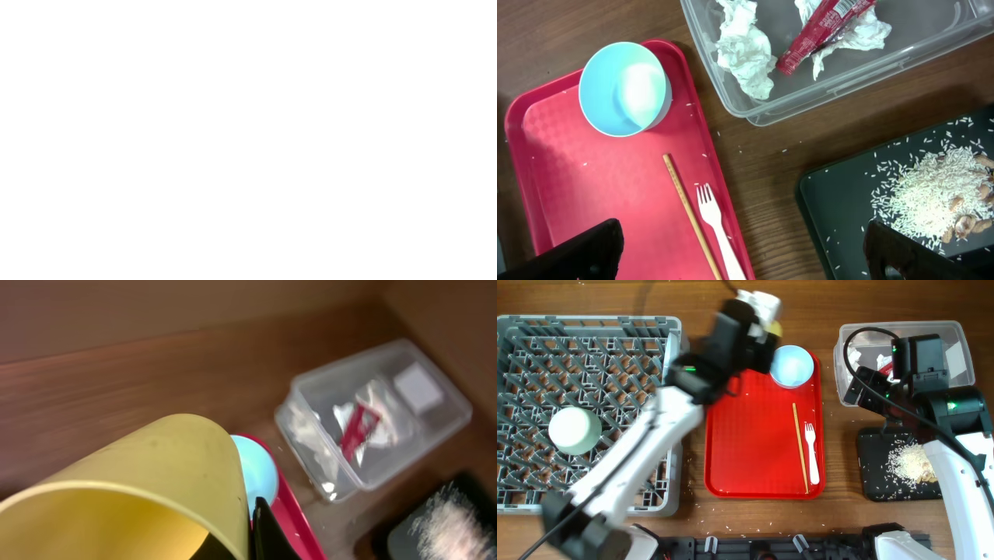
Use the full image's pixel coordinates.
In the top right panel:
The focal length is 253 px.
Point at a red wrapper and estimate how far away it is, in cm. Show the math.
Pixel: (823, 32)
Edge pixels: (810, 16), (833, 41)
Size in the image = √((833 − 810)² + (41 − 16)²) = 34 px
Real size ≈ 3.9 cm
Depth = focal length × real size ÷ size in the image = 253 × 3.9 ÷ 34 = 29.0 cm
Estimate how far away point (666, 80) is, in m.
0.304
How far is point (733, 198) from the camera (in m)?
0.334
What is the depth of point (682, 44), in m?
0.353
